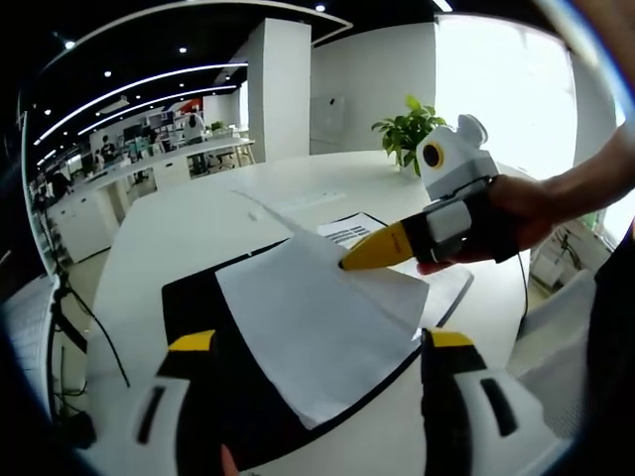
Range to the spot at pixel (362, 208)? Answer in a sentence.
The depth of the spot at pixel (362, 208) is 549 millimetres.
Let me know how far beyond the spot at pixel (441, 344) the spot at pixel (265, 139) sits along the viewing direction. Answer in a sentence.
Behind the spot at pixel (441, 344), at a greater camera distance, sits the spot at pixel (265, 139), by 2425 millimetres.
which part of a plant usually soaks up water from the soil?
the roots
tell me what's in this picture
someone in an office is holding a gripper with yellow tips over a sheet of white paper on a white table.
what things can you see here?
there's a white table, sheets of paper, a black mat, a leafy potted plant, a hand holding a gripper, and some desks in the background.
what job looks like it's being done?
handling a sheet of paper
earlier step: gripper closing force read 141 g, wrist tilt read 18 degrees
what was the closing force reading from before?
the closing force read 141 g.
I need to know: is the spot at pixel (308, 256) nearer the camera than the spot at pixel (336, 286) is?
No.
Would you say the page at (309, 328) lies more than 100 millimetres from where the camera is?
Yes.
